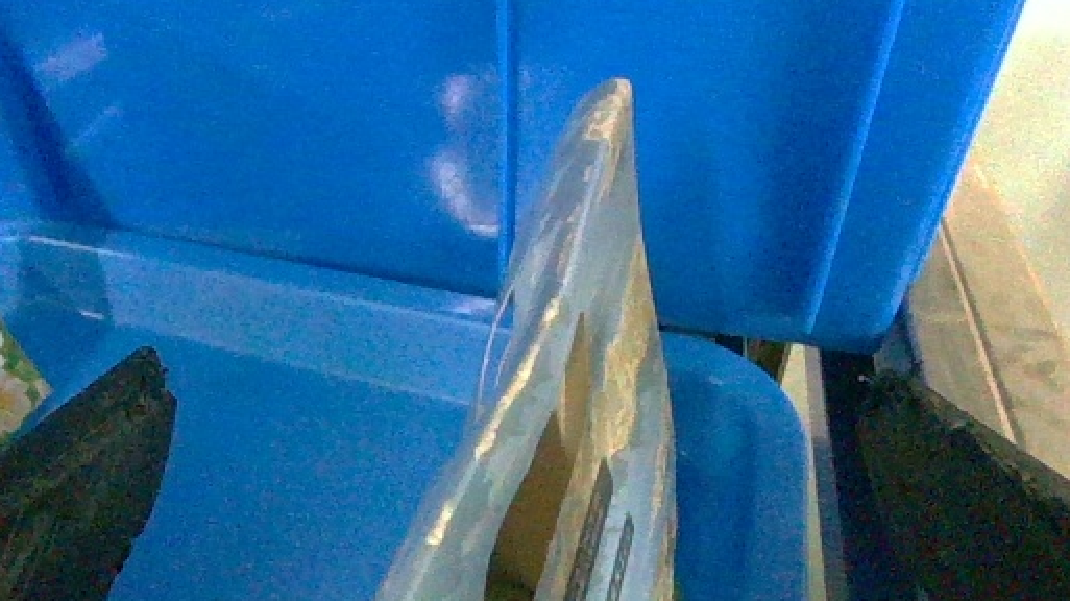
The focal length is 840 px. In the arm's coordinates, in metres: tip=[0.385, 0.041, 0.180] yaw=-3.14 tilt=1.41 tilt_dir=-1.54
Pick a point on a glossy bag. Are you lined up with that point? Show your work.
Glossy bag: pixel (560, 422)
Spot straight below the gripper: (512, 377)
Gap right in the image ~ 0.005 m
Gap up in the image ~ -0.001 m
Image right, in the arm's axes = (cos(yaw), sin(yaw)) = (cos(-3.14), sin(-3.14)) = (-1.000, -0.002)
Image up, in the arm's axes = (-sin(yaw), cos(yaw)) = (0.002, -1.000)
Move = gap right * image right + gap up * image up = 0.005 * (-1.000, -0.002) + (-0.001) * (0.002, -1.000) = (-0.005, 0.001) m
New position = tip + move = (0.385, 0.041) + (-0.005, 0.001) = (0.380, 0.042) m
Length of the move = sqrt((-0.005)**2 + 0.001**2) = 0.005 m
Lined up (within 0.02 m)? 0.005 < 0.02, so yes
